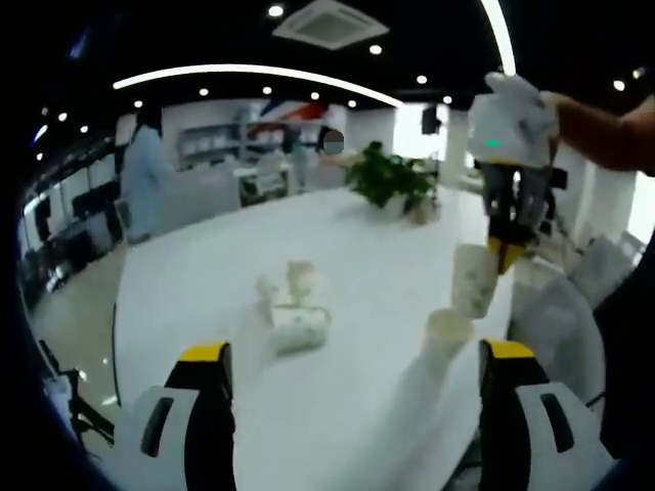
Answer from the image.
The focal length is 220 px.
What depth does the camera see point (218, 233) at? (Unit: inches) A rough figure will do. 29 inches
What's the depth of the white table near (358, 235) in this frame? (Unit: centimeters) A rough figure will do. 76 centimeters
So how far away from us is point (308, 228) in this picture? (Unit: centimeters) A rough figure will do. 81 centimeters
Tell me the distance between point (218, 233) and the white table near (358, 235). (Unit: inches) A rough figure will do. 22 inches
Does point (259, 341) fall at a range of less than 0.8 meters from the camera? Yes
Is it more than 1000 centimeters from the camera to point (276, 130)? No
